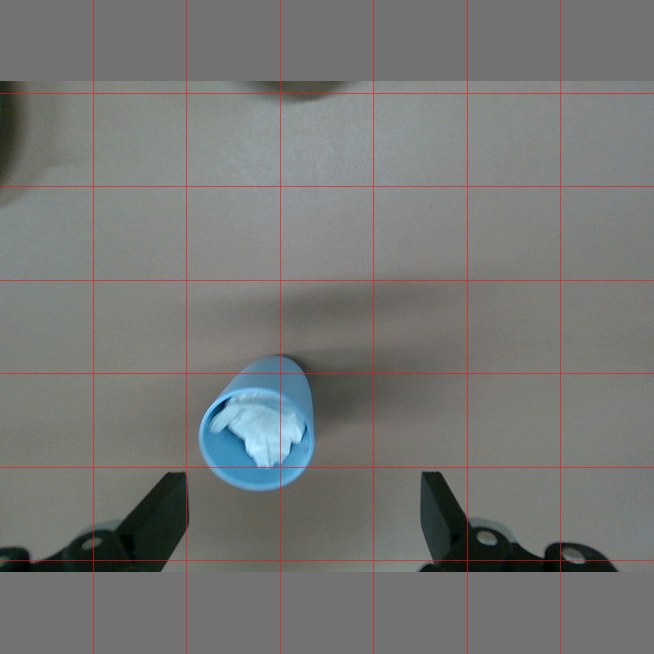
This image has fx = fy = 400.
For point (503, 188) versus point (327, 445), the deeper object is point (327, 445).
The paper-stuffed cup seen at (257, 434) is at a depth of 30.5 centimeters.
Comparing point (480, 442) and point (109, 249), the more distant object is point (480, 442).
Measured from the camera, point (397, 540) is 42.1 centimeters away.
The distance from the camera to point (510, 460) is 39.5 centimeters.
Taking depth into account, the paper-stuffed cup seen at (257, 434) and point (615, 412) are 34.1 centimeters apart.
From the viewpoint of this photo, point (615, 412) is 38.1 centimeters away.
